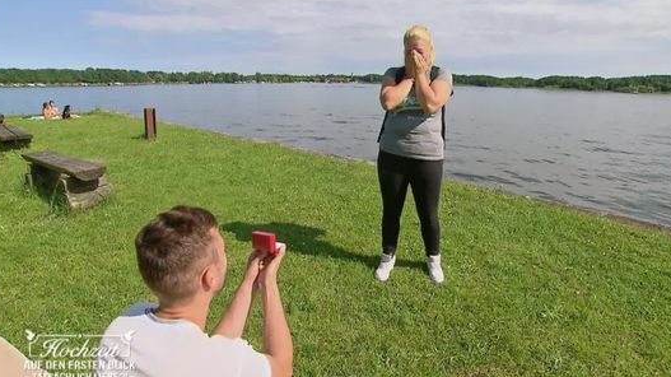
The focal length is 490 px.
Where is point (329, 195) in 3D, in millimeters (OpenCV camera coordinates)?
(-101, 113, 7857)

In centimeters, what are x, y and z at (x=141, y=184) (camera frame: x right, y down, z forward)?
(-328, -8, 832)

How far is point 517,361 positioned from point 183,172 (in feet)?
24.0

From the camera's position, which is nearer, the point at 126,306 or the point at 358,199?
the point at 126,306

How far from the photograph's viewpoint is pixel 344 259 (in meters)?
5.27

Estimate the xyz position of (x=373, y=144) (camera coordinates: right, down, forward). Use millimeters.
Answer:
(1674, -1921, 21357)

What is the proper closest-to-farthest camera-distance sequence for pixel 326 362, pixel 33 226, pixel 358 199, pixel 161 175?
pixel 326 362
pixel 33 226
pixel 358 199
pixel 161 175

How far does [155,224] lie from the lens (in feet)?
5.59

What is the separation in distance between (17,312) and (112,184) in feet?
14.6

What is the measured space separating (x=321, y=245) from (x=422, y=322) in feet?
6.40

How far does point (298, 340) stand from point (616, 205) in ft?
37.0

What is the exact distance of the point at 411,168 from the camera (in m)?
4.49

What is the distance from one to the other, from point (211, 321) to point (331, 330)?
0.98 m

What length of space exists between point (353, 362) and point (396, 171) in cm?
183

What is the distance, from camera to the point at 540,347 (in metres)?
3.69

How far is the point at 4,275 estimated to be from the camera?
473 centimetres

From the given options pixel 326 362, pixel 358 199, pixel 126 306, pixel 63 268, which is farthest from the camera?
pixel 358 199

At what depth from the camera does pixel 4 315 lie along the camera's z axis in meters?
4.02

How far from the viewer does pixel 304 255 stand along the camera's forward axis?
5.34 m

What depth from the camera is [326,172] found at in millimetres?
9490

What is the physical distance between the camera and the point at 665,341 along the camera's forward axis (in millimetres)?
3802

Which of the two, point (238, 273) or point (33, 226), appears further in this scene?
point (33, 226)

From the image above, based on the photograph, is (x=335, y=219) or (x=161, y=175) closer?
(x=335, y=219)
